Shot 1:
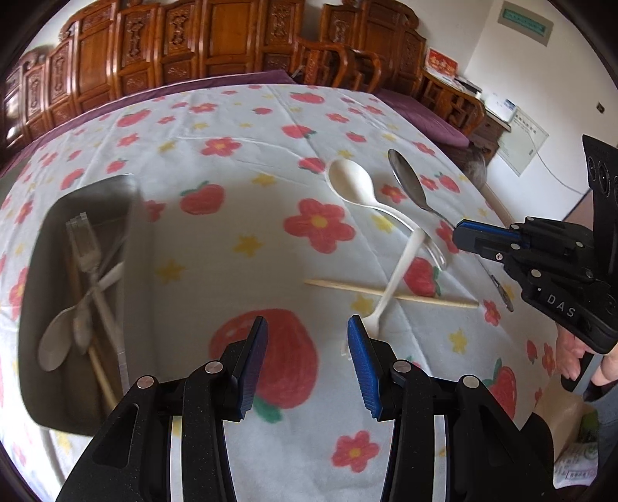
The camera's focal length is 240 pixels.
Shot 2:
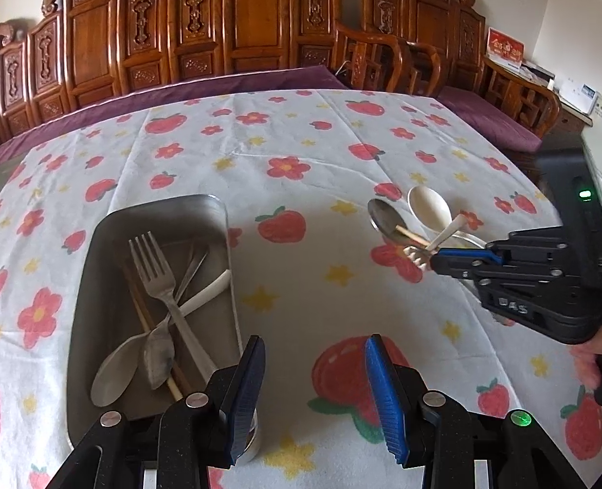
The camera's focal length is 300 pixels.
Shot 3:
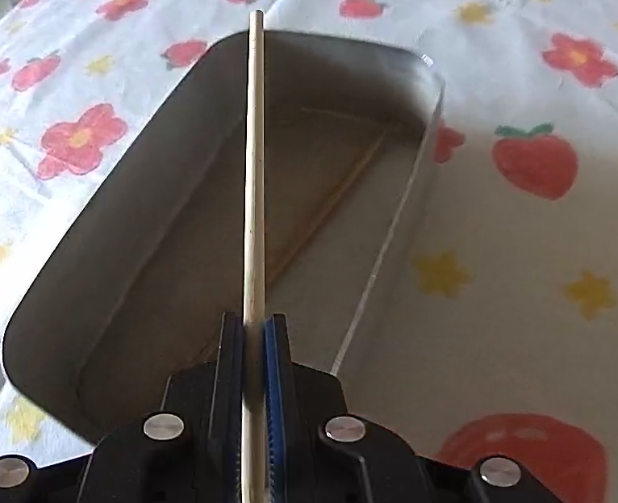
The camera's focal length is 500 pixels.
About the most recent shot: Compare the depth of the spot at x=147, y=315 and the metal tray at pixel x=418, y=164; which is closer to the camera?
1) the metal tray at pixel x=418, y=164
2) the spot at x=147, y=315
1
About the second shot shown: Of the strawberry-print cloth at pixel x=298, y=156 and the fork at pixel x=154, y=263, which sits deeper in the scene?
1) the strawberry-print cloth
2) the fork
1
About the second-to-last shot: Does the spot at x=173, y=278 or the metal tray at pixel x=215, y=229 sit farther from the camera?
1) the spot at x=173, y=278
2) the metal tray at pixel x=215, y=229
2
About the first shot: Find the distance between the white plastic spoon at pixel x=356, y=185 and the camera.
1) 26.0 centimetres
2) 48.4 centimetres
1
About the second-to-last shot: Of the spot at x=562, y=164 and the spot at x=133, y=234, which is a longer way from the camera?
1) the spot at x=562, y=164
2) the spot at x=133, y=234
2
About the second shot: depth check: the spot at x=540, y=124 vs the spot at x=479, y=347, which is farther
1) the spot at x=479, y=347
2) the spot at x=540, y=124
2
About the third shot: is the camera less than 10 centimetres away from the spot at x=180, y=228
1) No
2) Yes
1
